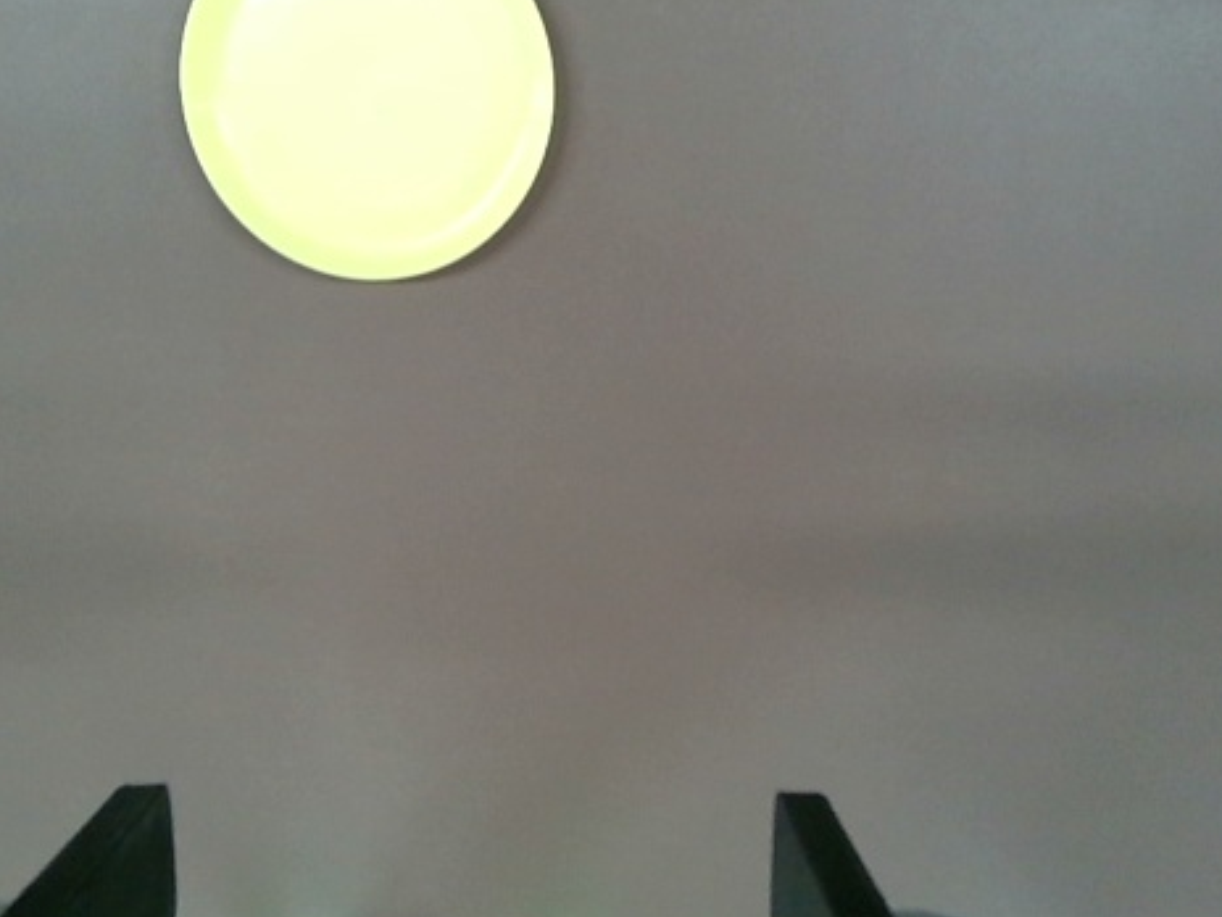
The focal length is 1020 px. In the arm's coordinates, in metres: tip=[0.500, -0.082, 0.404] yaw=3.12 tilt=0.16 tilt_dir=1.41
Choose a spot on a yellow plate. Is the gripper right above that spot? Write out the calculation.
Yellow plate: at (367, 48)
Where the gripper would land: (540, 356)
Offset right in the picture ≈ -0.084 m
Offset up in the picture ≈ 0.159 m
Picture right, in the arm's axes = (cos(yaw), sin(yaw)) = (cos(3.12), sin(3.12)) = (-1.000, 0.022)
Picture up, in the arm's axes = (-sin(yaw), cos(yaw)) = (-0.022, -1.000)
Move = offset right · picture right + offset up · picture up = -0.084 · (-1.000, 0.022) + 0.159 · (-0.022, -1.000) = (0.081, -0.161) m
New position = tip + move = (0.500, -0.082) + (0.081, -0.161) = (0.581, -0.243) m
Length of the move = √(0.081² + (-0.161)²) = 0.180 m
Lined up (within 0.02 m)? 0.180 ≥ 0.02, so no
